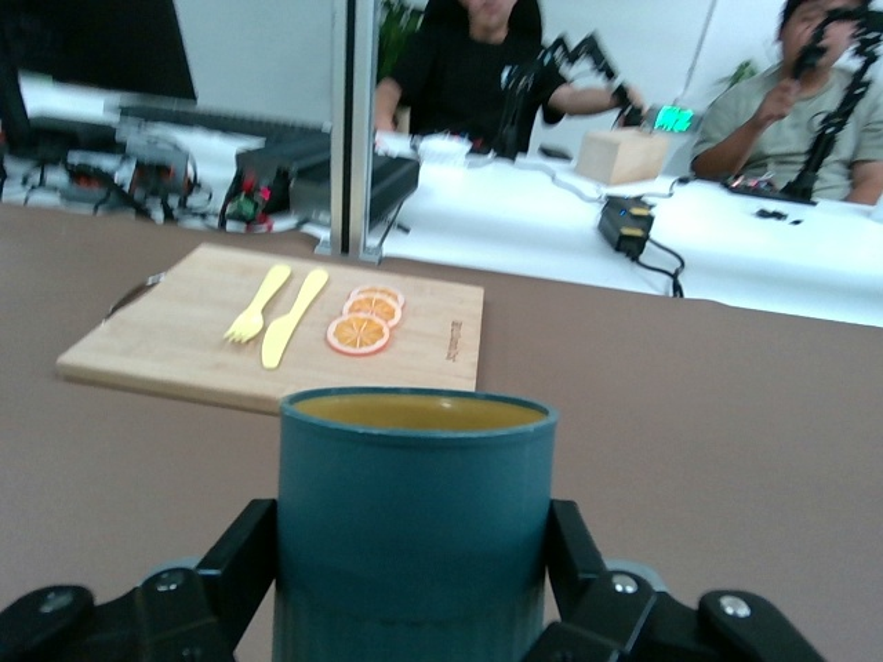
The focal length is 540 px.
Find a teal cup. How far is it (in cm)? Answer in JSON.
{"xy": [415, 490], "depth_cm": 11.4}
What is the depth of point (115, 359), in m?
0.422
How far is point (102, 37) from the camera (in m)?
0.835
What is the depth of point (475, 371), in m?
0.466
